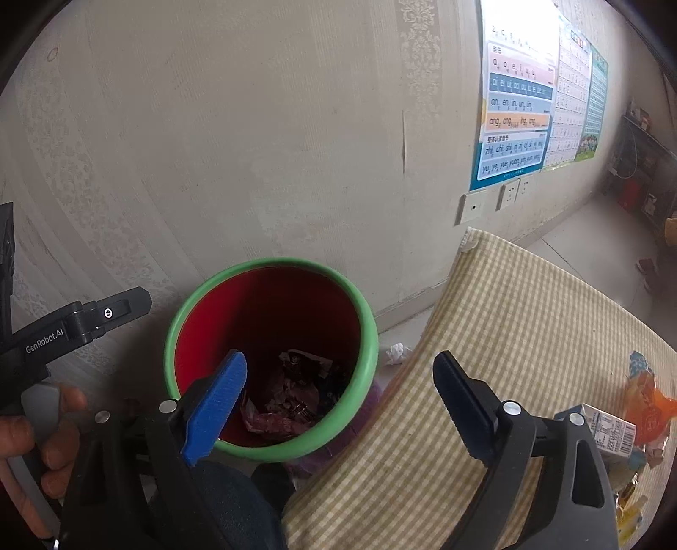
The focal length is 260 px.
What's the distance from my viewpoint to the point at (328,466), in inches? 8.0in
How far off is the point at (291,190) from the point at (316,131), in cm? 9.5cm
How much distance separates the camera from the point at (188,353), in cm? 28.7cm
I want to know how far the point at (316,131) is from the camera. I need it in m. 0.309m
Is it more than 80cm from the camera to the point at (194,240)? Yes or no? no
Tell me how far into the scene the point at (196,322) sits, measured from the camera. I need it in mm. 307mm
